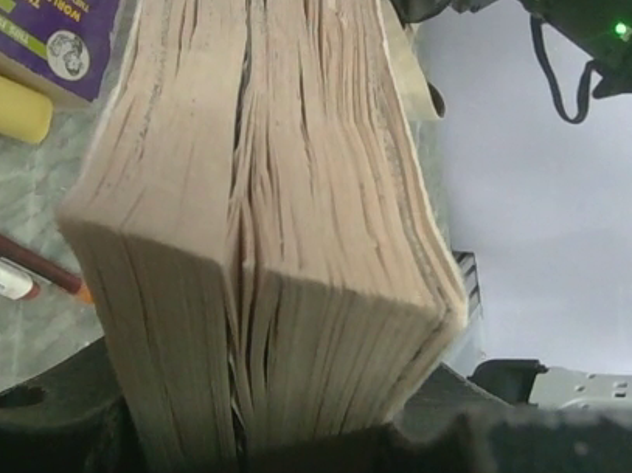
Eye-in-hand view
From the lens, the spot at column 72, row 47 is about 30 centimetres away.
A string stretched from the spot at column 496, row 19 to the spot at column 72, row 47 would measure 56 centimetres.
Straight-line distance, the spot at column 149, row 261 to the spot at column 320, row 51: 4 centimetres.
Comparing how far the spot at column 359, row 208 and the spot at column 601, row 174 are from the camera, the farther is the spot at column 601, row 174.
